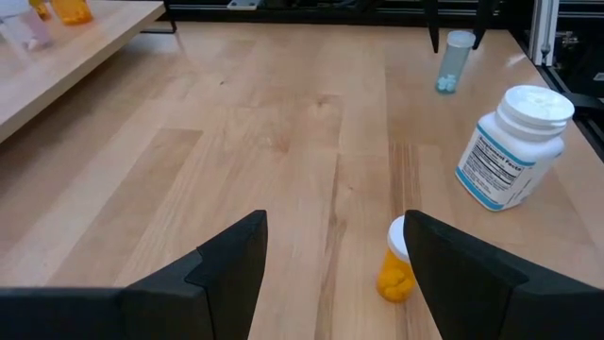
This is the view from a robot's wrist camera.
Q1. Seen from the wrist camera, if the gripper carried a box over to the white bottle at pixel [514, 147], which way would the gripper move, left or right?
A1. Right.

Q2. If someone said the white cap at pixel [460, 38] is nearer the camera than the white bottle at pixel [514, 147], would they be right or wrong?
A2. Wrong.

